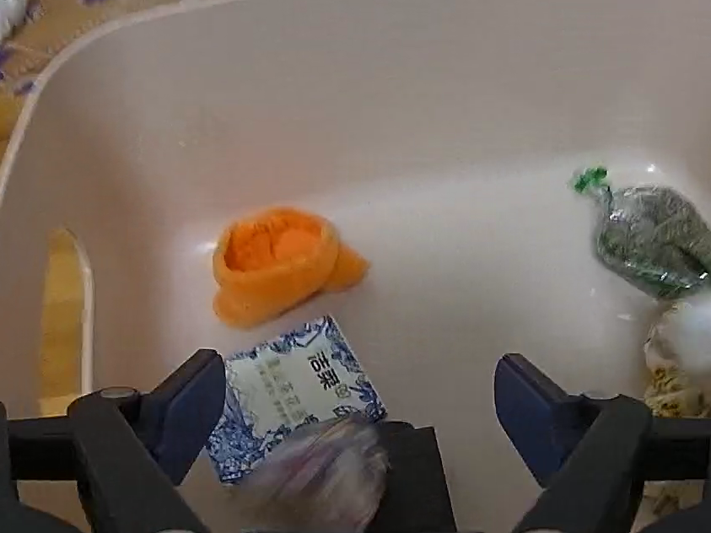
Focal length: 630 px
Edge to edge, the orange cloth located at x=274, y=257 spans 5.2 centimetres.
